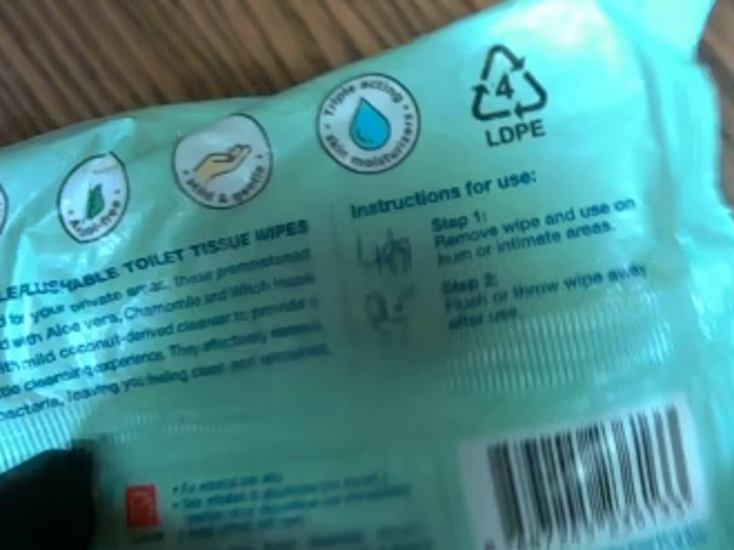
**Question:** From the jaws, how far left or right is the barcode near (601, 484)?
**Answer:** Right by 2.2 cm

